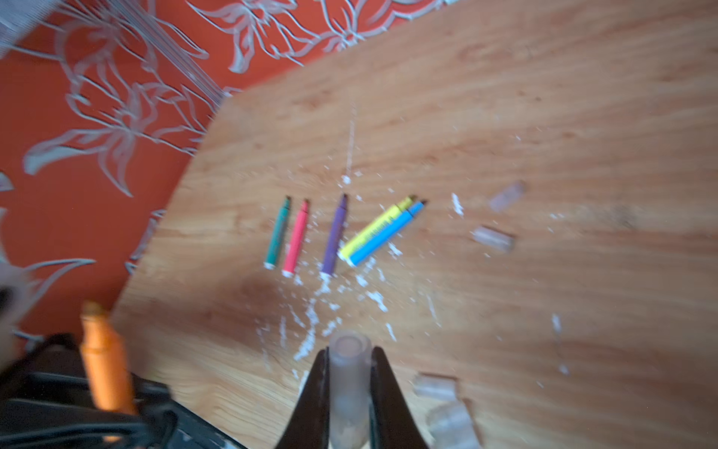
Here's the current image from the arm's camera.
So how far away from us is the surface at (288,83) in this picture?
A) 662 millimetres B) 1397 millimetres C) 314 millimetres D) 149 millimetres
A)
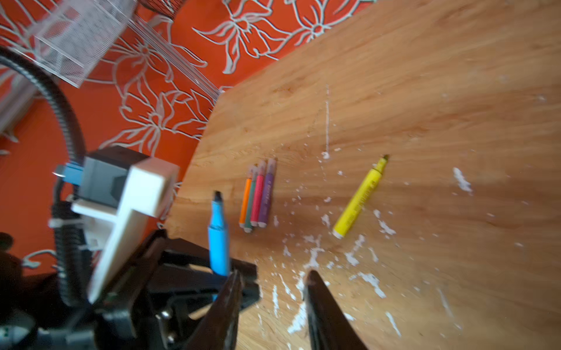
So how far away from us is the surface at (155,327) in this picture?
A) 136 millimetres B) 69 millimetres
A)
